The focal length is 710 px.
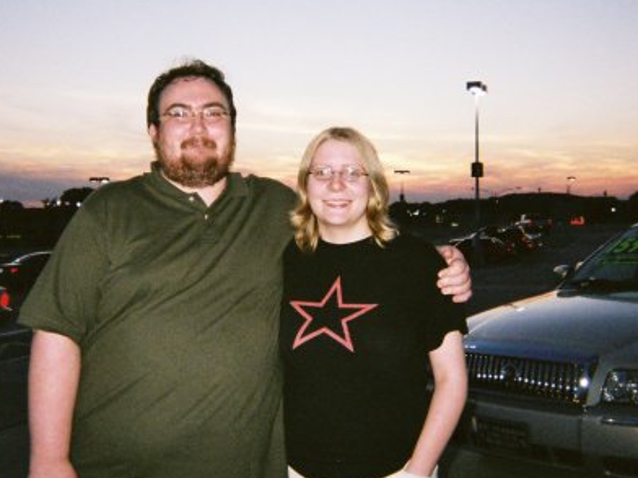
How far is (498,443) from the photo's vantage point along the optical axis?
408 centimetres

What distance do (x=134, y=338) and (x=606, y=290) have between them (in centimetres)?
393

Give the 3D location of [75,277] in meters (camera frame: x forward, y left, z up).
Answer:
(2.03, 0.71, -0.11)

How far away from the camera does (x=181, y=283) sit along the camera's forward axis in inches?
82.6

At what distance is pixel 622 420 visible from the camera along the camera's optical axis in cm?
365

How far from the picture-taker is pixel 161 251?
2131 millimetres

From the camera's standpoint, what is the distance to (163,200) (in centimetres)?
224

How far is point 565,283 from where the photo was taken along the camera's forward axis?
18.0 feet

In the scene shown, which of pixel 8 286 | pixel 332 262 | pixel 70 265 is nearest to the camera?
pixel 70 265

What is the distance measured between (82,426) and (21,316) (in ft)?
1.30

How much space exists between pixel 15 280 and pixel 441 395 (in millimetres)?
21595

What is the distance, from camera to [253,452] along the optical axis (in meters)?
2.21

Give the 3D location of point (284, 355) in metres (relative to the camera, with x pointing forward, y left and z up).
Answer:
(2.35, 0.12, -0.38)

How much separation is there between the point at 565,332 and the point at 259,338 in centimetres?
252

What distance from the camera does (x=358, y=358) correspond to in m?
2.30

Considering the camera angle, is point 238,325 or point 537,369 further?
point 537,369

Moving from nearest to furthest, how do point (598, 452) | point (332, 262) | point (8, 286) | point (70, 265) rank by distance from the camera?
point (70, 265) < point (332, 262) < point (598, 452) < point (8, 286)

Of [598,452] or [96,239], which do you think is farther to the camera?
[598,452]

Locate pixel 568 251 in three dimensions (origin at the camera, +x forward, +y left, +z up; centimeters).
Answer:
(4533, -1544, -73)

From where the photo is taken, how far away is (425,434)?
2.30 m

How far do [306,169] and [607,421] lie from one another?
216 centimetres

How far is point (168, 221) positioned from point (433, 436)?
108 centimetres

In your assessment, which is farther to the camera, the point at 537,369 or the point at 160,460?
the point at 537,369
